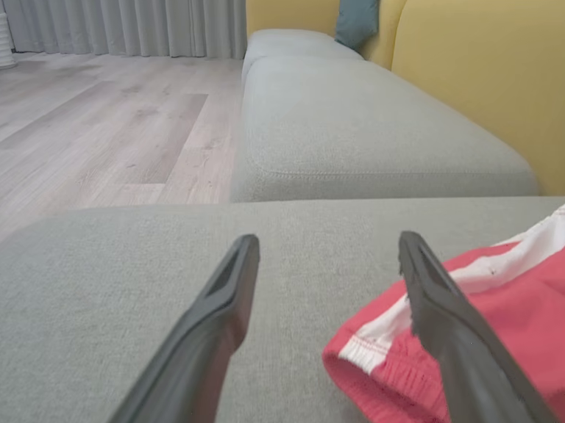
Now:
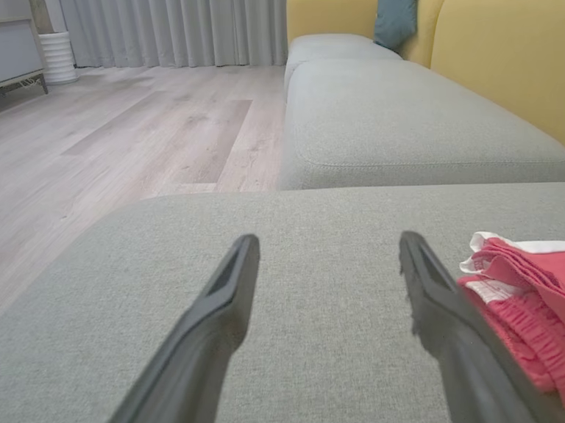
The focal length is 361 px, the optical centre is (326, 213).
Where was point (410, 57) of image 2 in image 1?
[372, 58]
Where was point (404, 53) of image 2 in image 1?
[366, 54]
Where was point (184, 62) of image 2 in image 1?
[135, 51]
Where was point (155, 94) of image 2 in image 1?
[102, 84]
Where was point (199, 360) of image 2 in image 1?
on the gripper
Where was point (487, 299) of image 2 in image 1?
hidden
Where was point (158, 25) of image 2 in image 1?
[107, 10]
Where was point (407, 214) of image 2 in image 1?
[364, 235]
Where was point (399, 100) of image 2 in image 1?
[359, 104]
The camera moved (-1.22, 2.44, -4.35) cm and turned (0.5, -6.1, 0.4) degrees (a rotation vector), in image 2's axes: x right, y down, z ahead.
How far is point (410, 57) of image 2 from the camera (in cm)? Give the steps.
Same point in image 1: (372, 58)
Lens distortion: small
With the camera's turn undone = (372, 58) rotated by (-0.5, 6.1, -0.4) degrees = (410, 58)
Parallax in y = 58 - 57 = 1 px, too small to triangulate
Depth ≈ 175.8 cm
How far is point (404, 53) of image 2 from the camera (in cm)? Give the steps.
Same point in image 1: (366, 54)
Lens distortion: small
With the camera's turn undone = (366, 54) rotated by (-0.5, 6.1, -0.4) degrees = (404, 55)
Parallax in y = 55 - 53 = 2 px, too small to triangulate
Depth ≈ 182.0 cm
